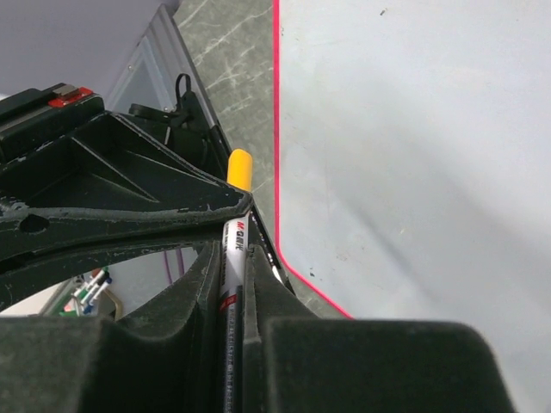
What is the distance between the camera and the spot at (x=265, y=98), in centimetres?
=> 46.8cm
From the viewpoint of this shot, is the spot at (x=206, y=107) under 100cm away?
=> yes
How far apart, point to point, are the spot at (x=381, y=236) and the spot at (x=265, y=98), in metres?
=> 0.264m
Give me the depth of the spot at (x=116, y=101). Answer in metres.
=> 0.726m
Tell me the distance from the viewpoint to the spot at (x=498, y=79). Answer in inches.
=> 6.9in
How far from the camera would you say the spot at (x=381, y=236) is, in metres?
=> 0.275m
